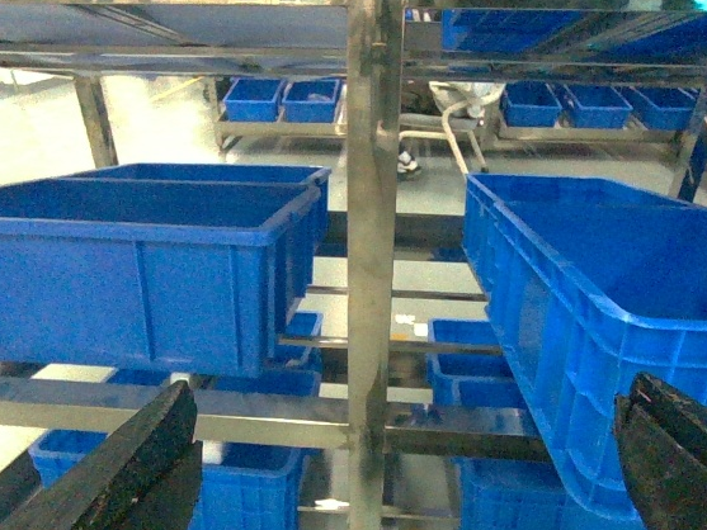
What is the depth value of point (570,492)? Use metres. Return JSON.
=> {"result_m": 0.389}
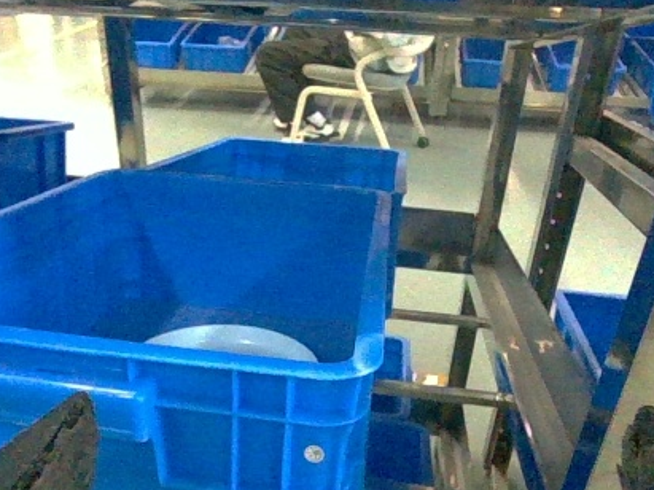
What is the depth value of point (45,474)? Use metres. Return JSON.
=> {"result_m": 0.078}
